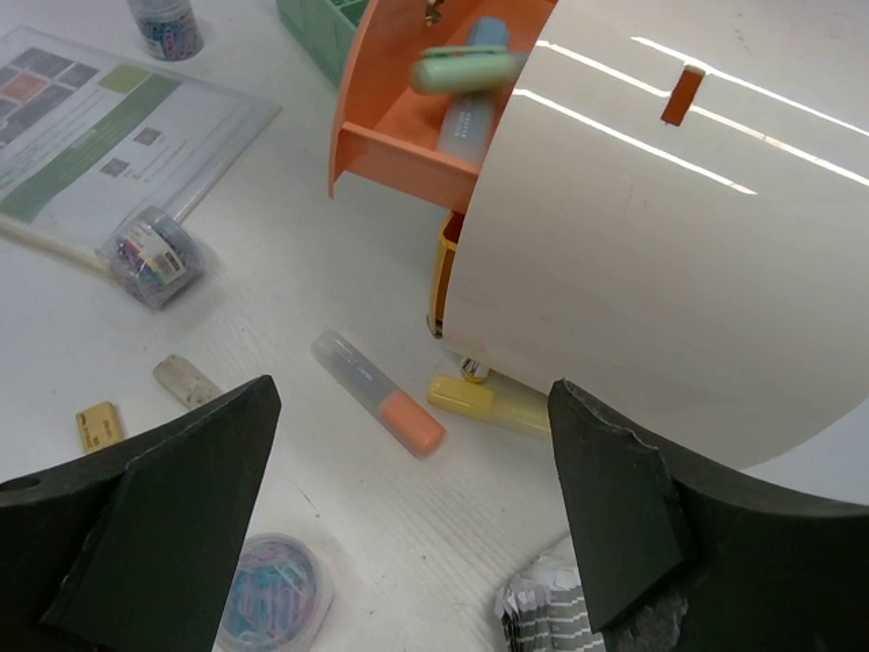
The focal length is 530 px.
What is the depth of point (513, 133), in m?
0.208
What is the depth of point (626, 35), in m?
0.196
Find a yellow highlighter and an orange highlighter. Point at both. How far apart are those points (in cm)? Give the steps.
Yellow highlighter: pixel (523, 414), depth ≈ 36.8 cm
Orange highlighter: pixel (390, 406), depth ≈ 36.4 cm
Gap across the image ≈ 9.2 cm
Depth gap = 36.8 − 36.4 = 0.4 cm
Total distance = √(gap across the image² + depth gap²) = √(9.2² + 0.4²) = 9.2 cm
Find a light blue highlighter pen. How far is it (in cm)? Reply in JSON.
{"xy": [466, 129], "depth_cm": 24.0}
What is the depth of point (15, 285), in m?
0.420
